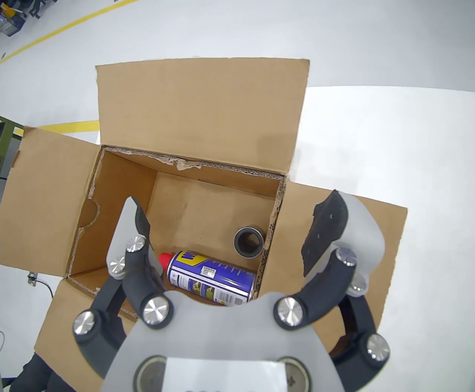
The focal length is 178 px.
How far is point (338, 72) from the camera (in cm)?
94.7
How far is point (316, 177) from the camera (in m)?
0.349
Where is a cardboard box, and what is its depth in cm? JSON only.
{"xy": [201, 109], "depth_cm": 21.9}
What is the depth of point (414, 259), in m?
0.282
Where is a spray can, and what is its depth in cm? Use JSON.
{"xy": [211, 277], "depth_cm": 30.9}
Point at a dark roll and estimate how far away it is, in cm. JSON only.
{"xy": [248, 242], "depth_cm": 32.2}
